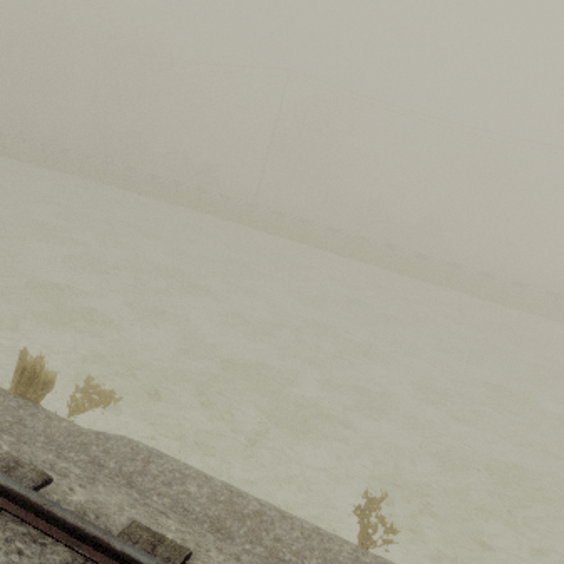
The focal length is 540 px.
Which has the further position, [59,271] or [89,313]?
[59,271]

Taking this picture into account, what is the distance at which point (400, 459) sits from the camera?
31.9 feet

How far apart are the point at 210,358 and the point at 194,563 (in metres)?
7.88

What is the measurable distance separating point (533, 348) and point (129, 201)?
2331cm

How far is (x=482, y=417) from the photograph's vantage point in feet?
42.3

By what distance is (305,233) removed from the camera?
34.5m

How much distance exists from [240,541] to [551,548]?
591cm

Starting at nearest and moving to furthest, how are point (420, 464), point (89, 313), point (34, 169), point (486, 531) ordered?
point (486, 531), point (420, 464), point (89, 313), point (34, 169)

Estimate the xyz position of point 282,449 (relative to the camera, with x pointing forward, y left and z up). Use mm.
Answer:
(8904, 6, -2812)

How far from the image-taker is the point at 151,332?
41.4 ft

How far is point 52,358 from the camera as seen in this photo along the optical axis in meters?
9.85

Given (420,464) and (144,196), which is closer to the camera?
(420,464)

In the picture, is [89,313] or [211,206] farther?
[211,206]

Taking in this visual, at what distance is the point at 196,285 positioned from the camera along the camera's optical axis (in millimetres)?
17961

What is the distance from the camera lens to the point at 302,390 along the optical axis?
38.1 feet

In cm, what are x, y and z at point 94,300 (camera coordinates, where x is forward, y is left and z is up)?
(1374, 485, -49)

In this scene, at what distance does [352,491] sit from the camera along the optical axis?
8236 mm

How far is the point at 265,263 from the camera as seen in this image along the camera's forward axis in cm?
2467

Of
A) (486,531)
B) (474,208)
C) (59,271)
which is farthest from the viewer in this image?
(474,208)
